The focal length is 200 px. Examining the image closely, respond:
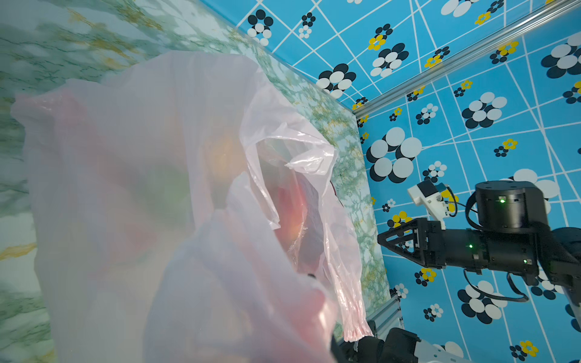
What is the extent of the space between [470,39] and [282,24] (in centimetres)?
62.8

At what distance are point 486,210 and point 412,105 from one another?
0.657 metres

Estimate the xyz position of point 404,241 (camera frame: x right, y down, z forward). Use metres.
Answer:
(0.184, 0.114, 0.355)

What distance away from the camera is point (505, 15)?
607 mm

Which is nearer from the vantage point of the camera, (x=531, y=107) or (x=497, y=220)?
(x=497, y=220)

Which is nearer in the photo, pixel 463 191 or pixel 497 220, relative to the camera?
pixel 497 220

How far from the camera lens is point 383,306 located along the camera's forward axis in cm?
69.5

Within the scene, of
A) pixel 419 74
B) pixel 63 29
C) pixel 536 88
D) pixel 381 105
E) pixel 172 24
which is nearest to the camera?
pixel 63 29

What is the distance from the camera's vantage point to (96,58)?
0.289m

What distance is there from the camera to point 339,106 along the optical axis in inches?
33.24

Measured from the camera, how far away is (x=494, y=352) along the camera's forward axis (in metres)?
0.593

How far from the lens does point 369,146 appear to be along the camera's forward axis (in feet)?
3.123

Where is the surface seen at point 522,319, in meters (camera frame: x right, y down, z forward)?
(0.619, 0.389, 0.565)

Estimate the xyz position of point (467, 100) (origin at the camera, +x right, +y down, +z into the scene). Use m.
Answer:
(0.593, -0.232, 0.717)

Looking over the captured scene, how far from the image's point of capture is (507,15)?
1.994ft

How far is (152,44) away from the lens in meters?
0.353

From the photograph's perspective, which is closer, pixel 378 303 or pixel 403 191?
pixel 378 303

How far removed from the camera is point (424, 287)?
731 millimetres

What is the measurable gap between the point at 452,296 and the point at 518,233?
1.771 feet

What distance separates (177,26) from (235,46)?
0.429 ft

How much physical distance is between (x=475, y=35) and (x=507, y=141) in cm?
34.0

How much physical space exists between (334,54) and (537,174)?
0.684m

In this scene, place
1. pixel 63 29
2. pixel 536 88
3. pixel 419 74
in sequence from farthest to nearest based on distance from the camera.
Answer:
pixel 419 74
pixel 536 88
pixel 63 29
